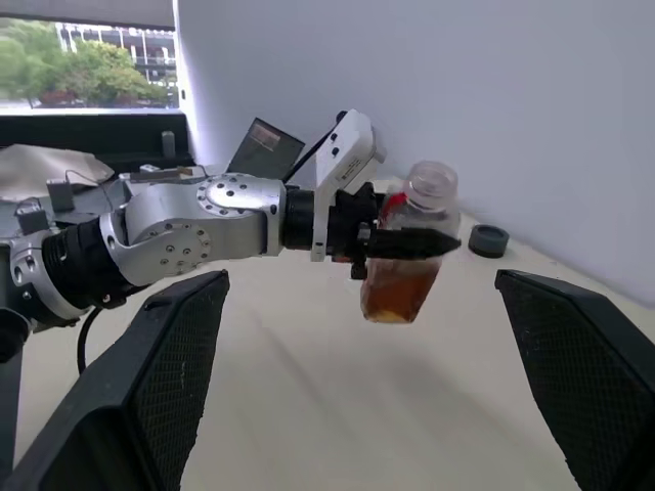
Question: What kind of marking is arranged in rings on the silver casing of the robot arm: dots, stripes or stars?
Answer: Dots

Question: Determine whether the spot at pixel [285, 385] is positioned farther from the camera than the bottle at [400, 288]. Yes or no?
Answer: Yes.

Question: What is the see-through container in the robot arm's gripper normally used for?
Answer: Holding liquid

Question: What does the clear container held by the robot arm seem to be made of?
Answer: Clear plastic or glass

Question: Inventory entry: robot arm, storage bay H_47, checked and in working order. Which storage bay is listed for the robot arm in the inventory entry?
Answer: The robot arm is listed in storage bay H_47.

